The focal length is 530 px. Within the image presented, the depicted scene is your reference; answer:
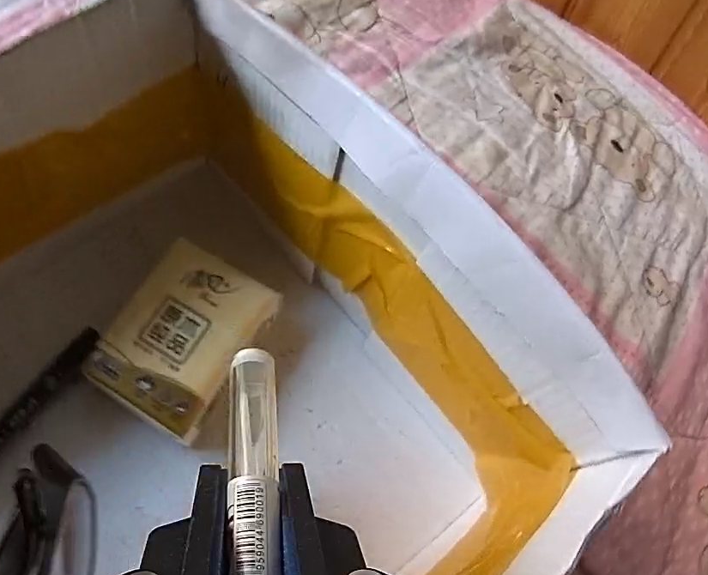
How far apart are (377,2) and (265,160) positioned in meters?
0.238

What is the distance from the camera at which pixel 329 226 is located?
206 mm

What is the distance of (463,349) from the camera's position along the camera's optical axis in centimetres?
17.6

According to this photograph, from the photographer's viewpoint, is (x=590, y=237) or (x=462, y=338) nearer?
(x=462, y=338)

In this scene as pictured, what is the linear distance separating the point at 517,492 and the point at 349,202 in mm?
120

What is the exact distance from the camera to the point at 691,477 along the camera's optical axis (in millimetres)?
247

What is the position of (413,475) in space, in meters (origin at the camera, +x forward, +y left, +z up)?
(0.221, -0.028, -0.081)

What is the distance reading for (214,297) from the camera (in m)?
0.214

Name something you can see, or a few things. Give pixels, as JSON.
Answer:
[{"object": "clear-capped pen", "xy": [252, 514]}]

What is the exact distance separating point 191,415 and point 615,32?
44.5 centimetres

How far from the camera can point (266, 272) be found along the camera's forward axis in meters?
0.250

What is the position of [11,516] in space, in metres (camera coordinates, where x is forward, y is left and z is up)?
(0.179, 0.146, -0.099)

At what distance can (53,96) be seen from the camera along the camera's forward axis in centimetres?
16.8

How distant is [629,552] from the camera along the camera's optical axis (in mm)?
223

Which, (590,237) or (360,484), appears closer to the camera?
(360,484)

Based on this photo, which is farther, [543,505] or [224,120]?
[224,120]

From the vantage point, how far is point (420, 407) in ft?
0.749

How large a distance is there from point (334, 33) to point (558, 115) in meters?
0.166
